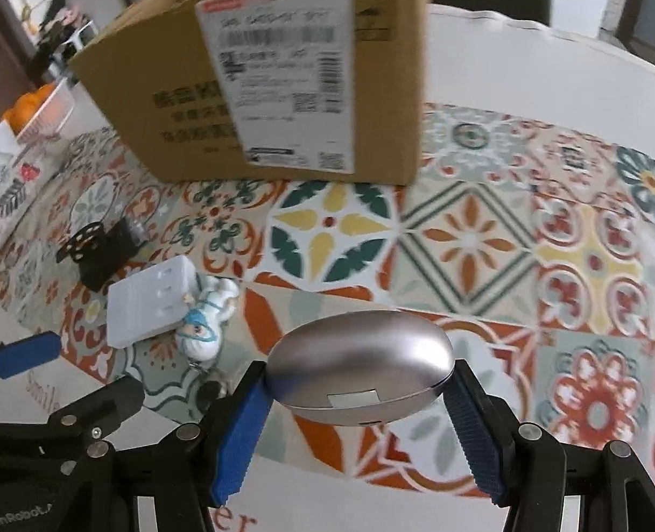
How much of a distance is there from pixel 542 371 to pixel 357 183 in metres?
0.173

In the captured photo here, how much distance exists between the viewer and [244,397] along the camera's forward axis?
9.0cm

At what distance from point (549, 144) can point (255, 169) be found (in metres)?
0.240

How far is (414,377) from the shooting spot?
90 mm

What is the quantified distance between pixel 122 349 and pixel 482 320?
24.6cm

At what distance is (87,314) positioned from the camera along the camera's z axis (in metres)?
0.231

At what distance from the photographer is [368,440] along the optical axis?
15.4cm

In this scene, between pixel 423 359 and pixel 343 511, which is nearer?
pixel 423 359

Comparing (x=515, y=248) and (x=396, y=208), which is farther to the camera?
(x=396, y=208)

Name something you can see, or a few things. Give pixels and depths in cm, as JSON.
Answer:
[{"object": "silver oval case", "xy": [360, 371], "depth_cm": 9.2}, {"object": "patterned tablecloth", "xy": [542, 255], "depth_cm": 18.0}]

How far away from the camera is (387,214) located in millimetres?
214

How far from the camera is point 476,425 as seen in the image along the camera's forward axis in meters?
0.074

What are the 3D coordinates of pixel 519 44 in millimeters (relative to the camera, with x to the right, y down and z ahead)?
(239, -293, 305)

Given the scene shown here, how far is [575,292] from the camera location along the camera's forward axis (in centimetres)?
16.4

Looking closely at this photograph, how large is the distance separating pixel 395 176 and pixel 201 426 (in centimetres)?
18.6

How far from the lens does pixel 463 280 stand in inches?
7.23

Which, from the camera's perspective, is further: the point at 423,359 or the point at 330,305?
the point at 330,305

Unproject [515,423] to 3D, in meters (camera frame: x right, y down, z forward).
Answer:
(0.047, 0.040, 0.068)
